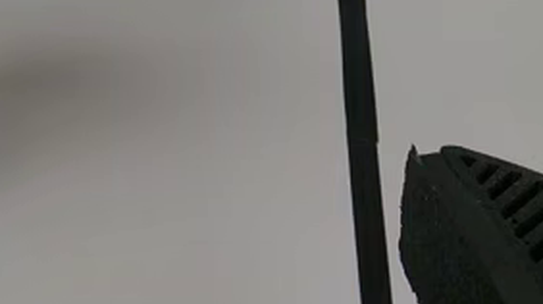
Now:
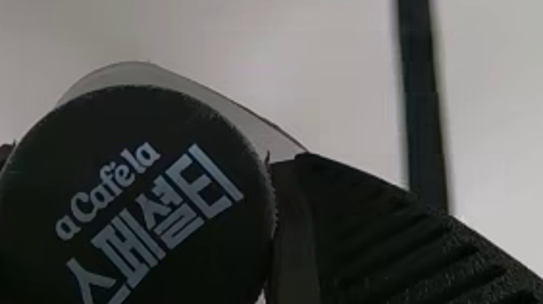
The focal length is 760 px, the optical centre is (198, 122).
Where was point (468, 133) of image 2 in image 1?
[384, 59]
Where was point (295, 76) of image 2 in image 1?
[269, 22]
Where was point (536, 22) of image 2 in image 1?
out of view
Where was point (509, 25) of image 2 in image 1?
out of view
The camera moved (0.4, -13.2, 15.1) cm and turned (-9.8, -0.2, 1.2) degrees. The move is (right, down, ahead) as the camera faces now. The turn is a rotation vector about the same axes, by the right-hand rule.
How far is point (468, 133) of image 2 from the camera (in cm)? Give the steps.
Same point in image 1: (384, 59)
Lens distortion: small
Without the rotation = (384, 59) rotated by (9.8, 0.2, -1.2) degrees = (390, -79)
Parallax in y = -79 - 133 = -212 px
Pixels from centre = -79 - 122 = -201 px
Depth = (focal length * move down - pixels from centre * move ahead) / parallax = (760 * (-13.2) - (-201) * 15.1) / (-212) = (-10032 - (-3035.1)) / (-212) = -6996.9 / (-212) = 33.0 cm
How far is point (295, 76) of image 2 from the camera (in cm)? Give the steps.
Same point in image 1: (269, 22)
Lens distortion: small
Without the rotation = (269, 22) rotated by (9.8, 0.2, -1.2) degrees = (271, -116)
Parallax in y = -116 - 76 = -192 px
Pixels from centre = -116 - 122 = -238 px
Depth = (focal length * move down - pixels from centre * move ahead) / parallax = (760 * (-13.2) - (-238) * 15.1) / (-192) = (-10032 - (-3593.8)) / (-192) = -6438.2 / (-192) = 33.5 cm
